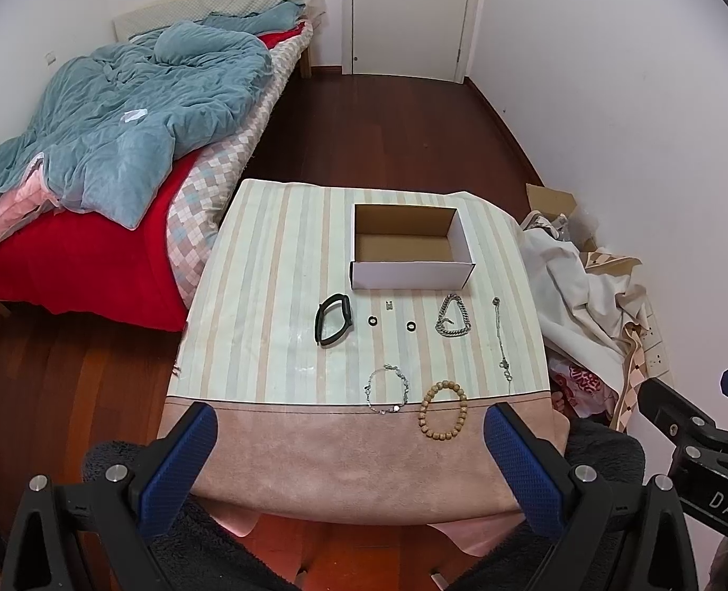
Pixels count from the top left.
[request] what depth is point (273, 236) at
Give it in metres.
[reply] Around 0.561m.
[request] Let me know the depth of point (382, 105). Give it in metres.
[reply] Around 1.756m.
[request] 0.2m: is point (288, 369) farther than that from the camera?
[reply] Yes.
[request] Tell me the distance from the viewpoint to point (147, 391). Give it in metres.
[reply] Around 0.804m.
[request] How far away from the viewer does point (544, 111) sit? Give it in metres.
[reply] Around 1.170m.
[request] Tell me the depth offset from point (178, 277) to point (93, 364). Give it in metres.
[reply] Around 0.238m.
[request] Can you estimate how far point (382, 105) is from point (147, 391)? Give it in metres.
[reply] Around 1.913m.
